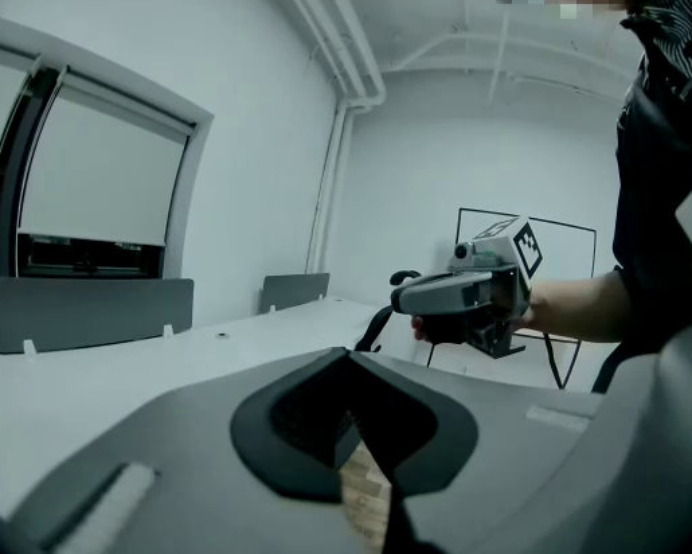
**Question:** Tell me how far into the scene the surface at (282, 348) sits, measured from the camera.
(a) 90cm
(b) 63cm
**Answer:** (a) 90cm

**Question:** Relative to the camera, is the surface at (176, 168) farther off than the surface at (359, 234)?
(a) No
(b) Yes
**Answer:** (a) No

**Question:** Find the distance between the surface at (512, 174) and the camera.
(a) 261cm
(b) 40cm
(c) 75cm
(d) 140cm
**Answer:** (d) 140cm

**Question:** How far apart, point to point, are the surface at (512, 174) and the surface at (176, 168)?
(a) 252cm
(b) 159cm
(c) 100cm
(d) 63cm
**Answer:** (a) 252cm

**Question:** Am I right that the surface at (311, 110) is closer to the camera than the surface at (230, 272), or not?
(a) Yes
(b) No
**Answer:** (b) No

**Question:** From where this photo was taken, how far away is the surface at (402, 172)?
(a) 173cm
(b) 96cm
**Answer:** (a) 173cm

